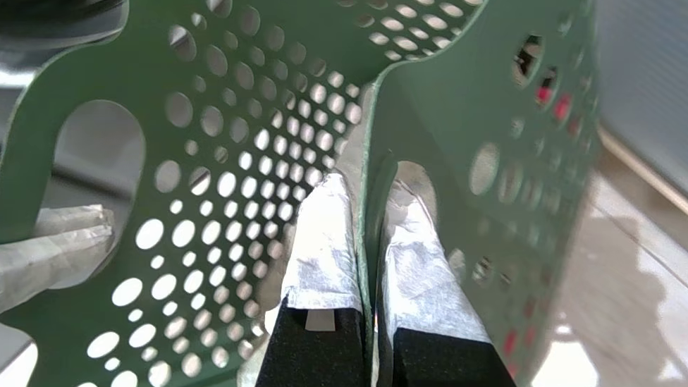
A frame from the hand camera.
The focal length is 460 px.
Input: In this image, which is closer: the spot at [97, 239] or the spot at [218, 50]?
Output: the spot at [97, 239]
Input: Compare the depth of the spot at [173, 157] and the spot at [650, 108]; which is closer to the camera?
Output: the spot at [173, 157]
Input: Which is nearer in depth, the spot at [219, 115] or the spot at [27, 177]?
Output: the spot at [27, 177]
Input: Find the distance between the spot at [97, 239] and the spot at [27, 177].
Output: about 3.7 cm
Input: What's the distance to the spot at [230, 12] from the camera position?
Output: about 22.0 cm
